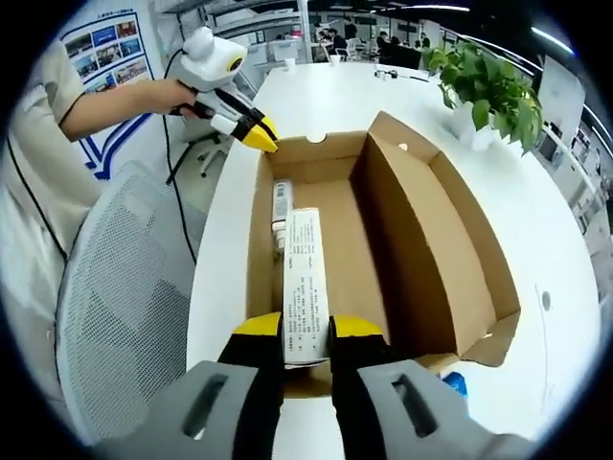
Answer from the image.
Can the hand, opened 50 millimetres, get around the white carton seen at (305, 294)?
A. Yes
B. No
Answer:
A
